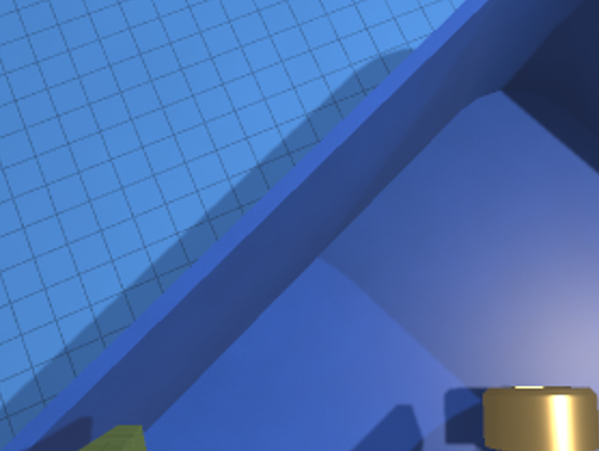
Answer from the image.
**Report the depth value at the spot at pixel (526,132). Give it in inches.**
8.5 inches

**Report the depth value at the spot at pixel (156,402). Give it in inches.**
7.5 inches

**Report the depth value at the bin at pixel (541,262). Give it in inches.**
7.9 inches

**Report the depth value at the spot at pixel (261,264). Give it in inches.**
6.6 inches

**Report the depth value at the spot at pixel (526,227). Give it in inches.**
8.1 inches

